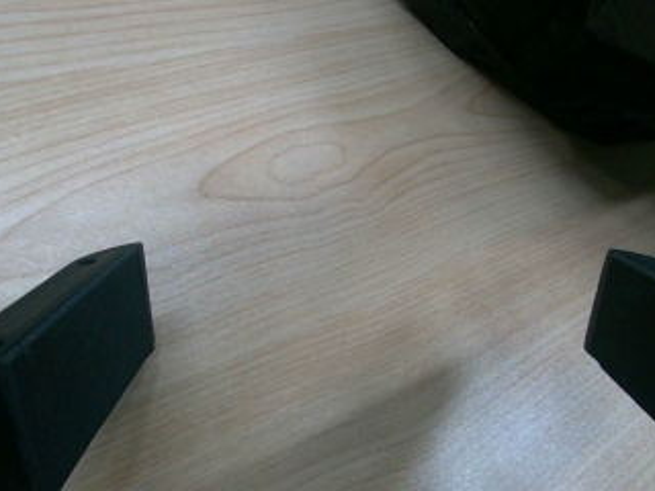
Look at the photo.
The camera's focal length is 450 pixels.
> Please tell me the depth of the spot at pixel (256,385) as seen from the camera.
The spot at pixel (256,385) sits about 10.1 cm away.
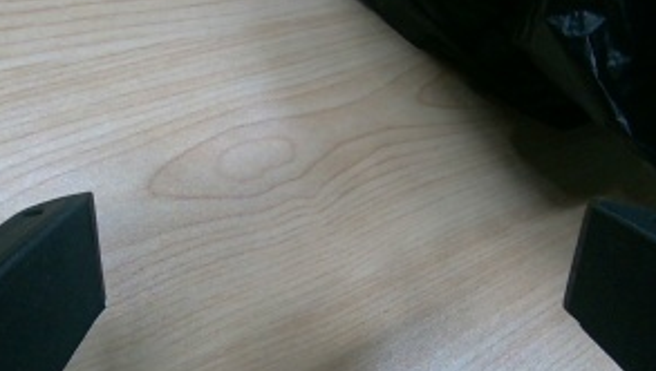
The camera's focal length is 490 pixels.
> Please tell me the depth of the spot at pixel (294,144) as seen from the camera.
The spot at pixel (294,144) sits about 14.7 cm away.
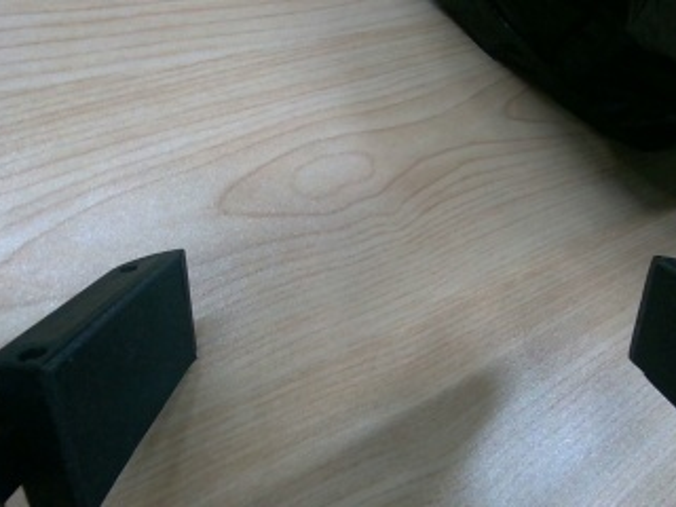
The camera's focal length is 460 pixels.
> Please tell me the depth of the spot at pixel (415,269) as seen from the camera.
The spot at pixel (415,269) sits about 12.0 cm away.
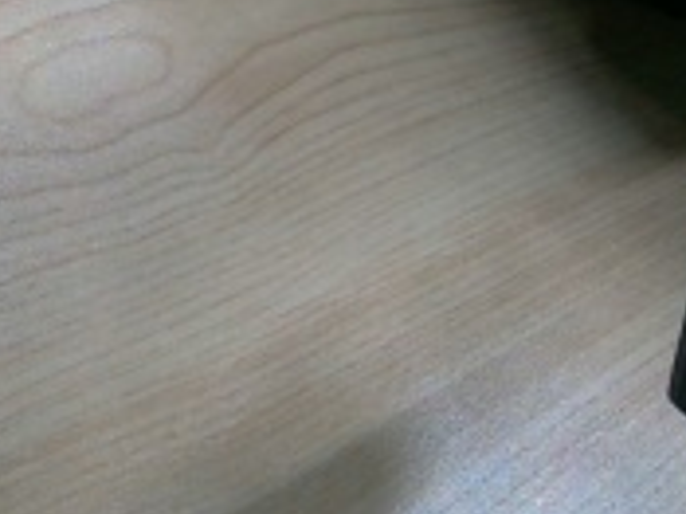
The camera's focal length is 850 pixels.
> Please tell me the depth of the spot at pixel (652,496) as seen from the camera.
The spot at pixel (652,496) sits about 13.4 cm away.
